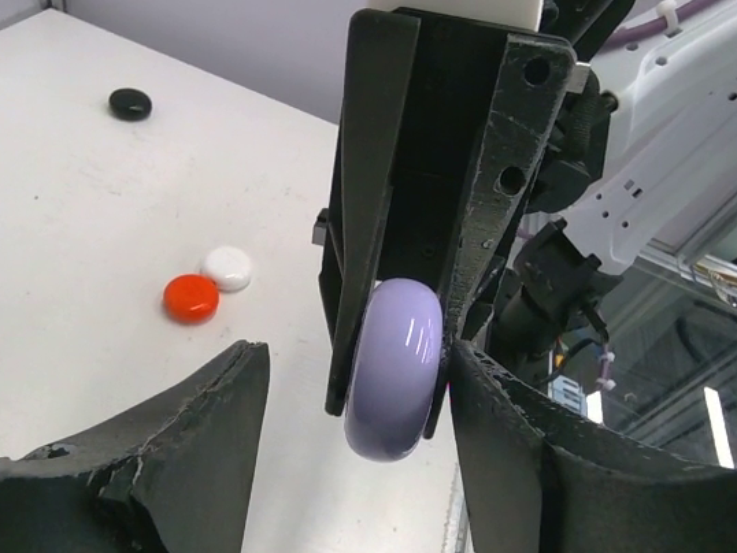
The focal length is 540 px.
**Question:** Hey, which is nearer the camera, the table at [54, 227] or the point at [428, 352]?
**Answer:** The point at [428, 352], by the look of it.

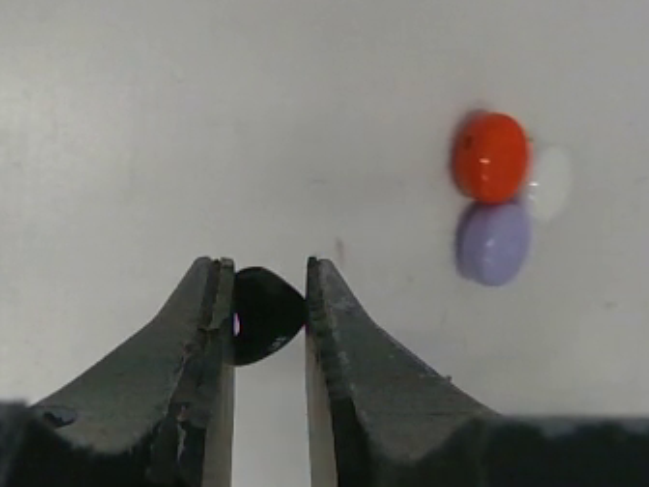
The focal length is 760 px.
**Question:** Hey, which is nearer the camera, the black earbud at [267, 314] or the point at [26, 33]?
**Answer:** The black earbud at [267, 314], by the look of it.

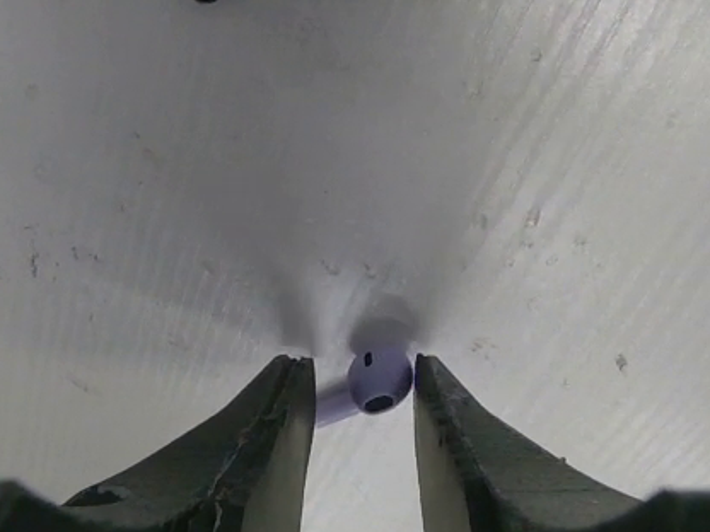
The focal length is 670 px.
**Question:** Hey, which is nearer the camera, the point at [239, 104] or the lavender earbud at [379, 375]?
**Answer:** The point at [239, 104], by the look of it.

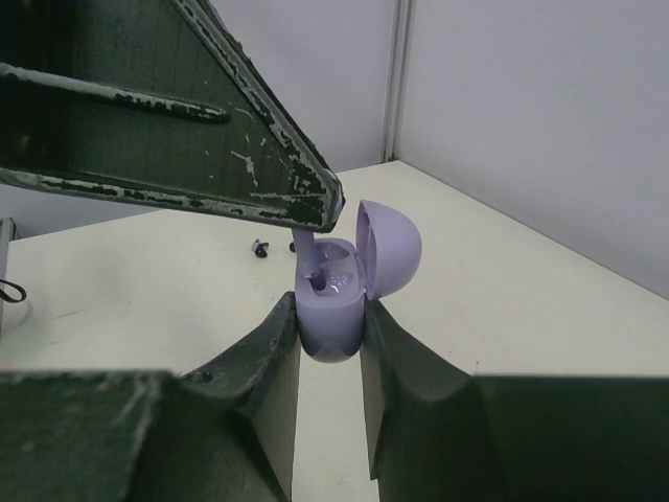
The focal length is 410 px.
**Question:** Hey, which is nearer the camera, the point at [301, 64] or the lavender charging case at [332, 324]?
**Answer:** The lavender charging case at [332, 324], by the look of it.

